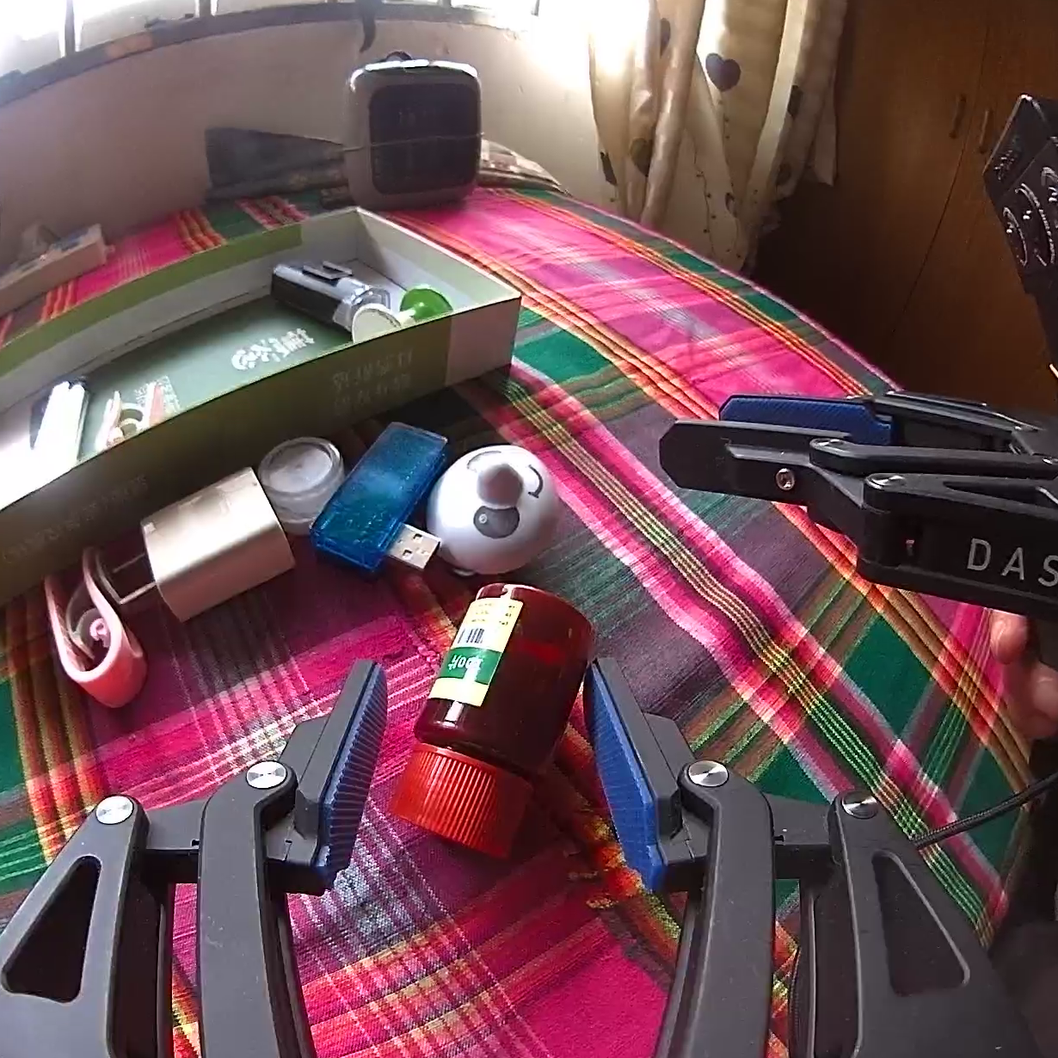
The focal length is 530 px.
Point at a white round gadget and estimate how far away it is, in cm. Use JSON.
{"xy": [494, 507], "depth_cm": 14.9}
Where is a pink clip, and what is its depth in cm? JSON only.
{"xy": [97, 651], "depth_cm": 11.9}
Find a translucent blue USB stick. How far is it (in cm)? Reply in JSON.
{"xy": [360, 527], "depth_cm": 14.7}
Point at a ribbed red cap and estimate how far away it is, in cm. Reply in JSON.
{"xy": [465, 799], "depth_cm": 9.2}
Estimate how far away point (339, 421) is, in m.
0.186
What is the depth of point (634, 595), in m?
0.156
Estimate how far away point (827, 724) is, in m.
0.129
